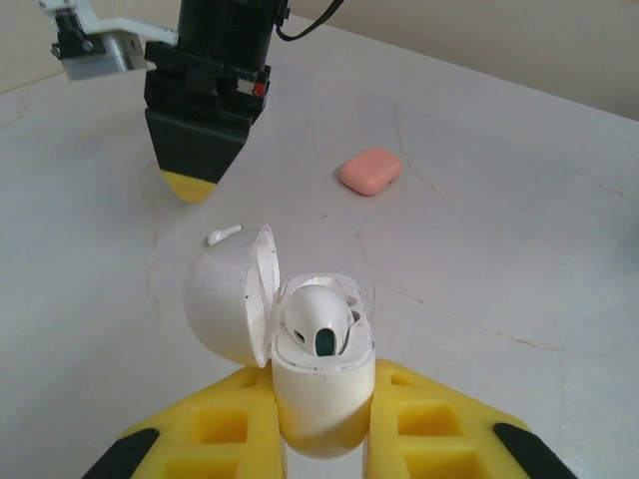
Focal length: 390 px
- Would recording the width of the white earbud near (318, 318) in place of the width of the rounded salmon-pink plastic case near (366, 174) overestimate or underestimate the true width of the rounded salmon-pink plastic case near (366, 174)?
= underestimate
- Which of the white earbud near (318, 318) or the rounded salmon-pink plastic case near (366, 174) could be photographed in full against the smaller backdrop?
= the white earbud
